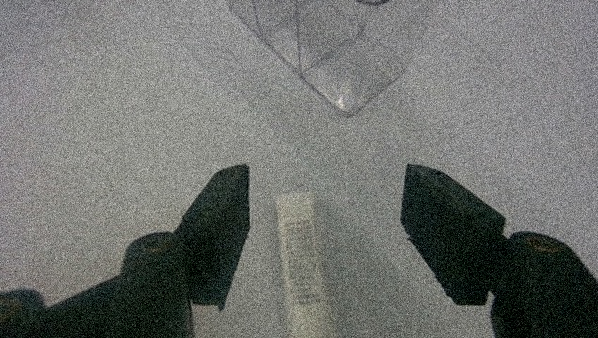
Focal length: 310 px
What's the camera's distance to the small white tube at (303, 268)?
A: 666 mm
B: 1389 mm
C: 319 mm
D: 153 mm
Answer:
D: 153 mm
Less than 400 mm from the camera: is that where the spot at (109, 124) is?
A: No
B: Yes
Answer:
B: Yes
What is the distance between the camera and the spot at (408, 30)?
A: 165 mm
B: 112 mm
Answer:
A: 165 mm
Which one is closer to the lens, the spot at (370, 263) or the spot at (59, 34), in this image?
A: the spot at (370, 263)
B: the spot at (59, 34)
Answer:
A: the spot at (370, 263)
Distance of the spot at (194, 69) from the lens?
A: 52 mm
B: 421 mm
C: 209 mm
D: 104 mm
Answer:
C: 209 mm
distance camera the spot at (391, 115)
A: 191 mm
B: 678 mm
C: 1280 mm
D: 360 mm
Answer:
A: 191 mm
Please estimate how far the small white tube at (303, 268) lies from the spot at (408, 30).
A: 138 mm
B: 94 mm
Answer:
A: 138 mm
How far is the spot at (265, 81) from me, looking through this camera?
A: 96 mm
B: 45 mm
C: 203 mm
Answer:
C: 203 mm
